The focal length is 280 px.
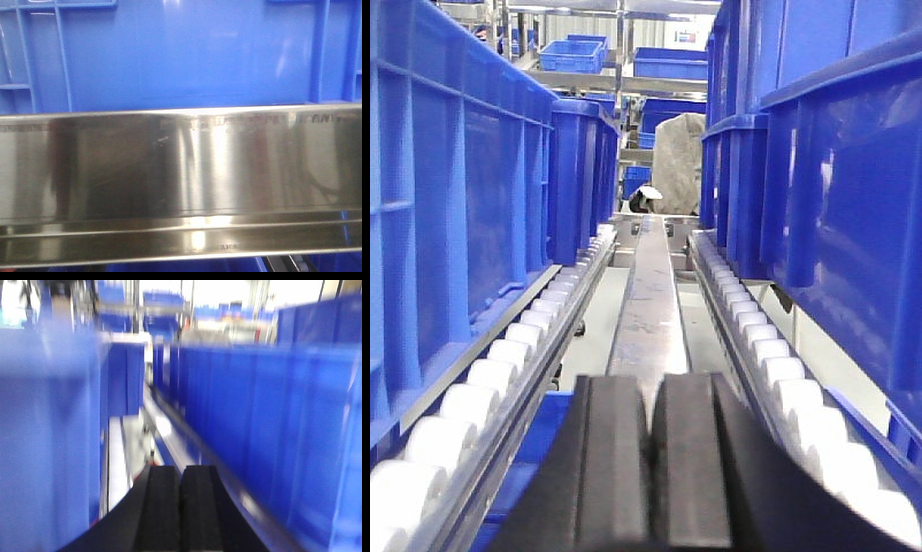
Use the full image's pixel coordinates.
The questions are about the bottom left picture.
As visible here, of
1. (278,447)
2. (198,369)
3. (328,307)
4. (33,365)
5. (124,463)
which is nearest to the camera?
(33,365)

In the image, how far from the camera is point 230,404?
1.294ft

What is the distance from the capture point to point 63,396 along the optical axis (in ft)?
0.660

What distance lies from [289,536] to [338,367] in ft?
0.540

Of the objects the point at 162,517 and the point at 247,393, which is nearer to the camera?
the point at 162,517

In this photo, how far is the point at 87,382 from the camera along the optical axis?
0.682 feet

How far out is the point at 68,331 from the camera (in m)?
0.198

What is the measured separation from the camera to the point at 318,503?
9.40 inches

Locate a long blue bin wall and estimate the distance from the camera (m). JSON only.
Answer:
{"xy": [272, 433], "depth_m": 0.298}

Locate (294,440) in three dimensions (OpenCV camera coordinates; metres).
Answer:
(0.114, 0.036, 0.264)

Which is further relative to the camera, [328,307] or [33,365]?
[328,307]

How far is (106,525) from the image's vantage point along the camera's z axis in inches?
2.96

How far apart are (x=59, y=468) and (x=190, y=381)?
0.381 metres

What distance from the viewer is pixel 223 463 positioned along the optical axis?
40.6 cm

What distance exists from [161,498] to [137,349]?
0.545 meters

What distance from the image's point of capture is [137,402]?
0.640 metres

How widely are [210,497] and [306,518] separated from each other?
0.689ft

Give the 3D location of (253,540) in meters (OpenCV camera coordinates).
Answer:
(0.020, 0.034, 0.070)
